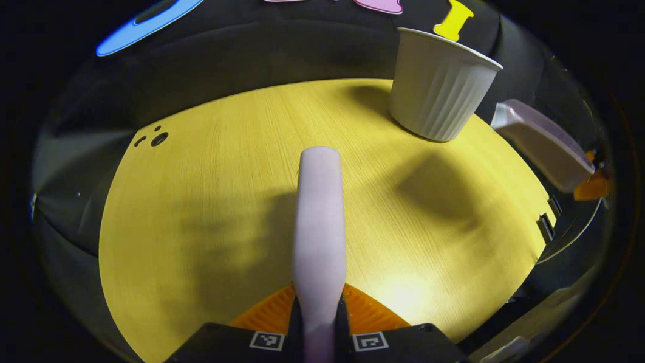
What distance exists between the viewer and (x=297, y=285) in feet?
0.335

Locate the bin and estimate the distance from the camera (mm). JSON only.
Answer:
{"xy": [441, 87], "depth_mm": 222}

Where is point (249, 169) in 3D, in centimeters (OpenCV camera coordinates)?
(-10.0, -1.9, 25.4)

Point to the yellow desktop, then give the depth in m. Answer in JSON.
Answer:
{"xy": [214, 217], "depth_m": 0.205}

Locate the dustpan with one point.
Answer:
[542,145]

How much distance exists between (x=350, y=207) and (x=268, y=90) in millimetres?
386

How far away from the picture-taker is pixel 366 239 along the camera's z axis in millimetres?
197

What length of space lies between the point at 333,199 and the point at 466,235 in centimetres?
21.2

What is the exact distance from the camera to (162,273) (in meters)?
0.148

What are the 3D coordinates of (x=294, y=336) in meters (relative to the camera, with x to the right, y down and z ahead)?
(-0.013, 0.087, 0.067)

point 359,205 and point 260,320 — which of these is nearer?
point 260,320

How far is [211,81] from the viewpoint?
1.110ft

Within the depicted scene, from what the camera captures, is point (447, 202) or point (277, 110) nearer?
point (447, 202)

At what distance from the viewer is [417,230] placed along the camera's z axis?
0.205 meters

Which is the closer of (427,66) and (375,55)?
(427,66)

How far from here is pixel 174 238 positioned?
0.181 metres

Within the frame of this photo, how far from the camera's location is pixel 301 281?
0.101 meters

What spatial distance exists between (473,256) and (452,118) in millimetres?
245

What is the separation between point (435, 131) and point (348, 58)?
1.026ft

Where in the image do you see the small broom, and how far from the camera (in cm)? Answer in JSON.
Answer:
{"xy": [319, 230], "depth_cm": 11.6}

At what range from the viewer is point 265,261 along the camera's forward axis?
0.177 metres
